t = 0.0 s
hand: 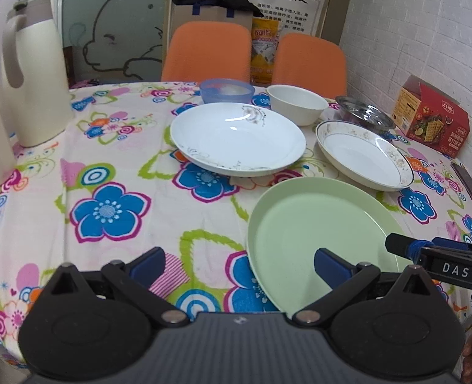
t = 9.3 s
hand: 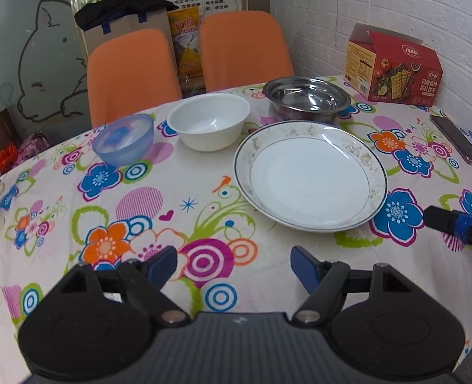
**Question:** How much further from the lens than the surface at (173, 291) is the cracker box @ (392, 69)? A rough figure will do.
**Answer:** 148 millimeters.

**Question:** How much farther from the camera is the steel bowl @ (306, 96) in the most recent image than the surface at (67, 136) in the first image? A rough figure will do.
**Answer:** 66 millimeters.

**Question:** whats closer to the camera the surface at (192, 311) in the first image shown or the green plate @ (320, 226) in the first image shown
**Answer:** The surface at (192, 311) in the first image shown.

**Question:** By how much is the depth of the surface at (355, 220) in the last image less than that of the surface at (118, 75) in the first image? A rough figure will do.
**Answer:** 1050 millimeters.

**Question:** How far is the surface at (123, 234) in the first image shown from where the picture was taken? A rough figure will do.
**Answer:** 186 millimeters.

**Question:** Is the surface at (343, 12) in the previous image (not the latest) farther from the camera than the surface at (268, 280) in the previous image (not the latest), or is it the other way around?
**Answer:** The surface at (343, 12) in the previous image (not the latest).

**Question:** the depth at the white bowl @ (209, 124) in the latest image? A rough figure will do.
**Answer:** 337 millimeters.

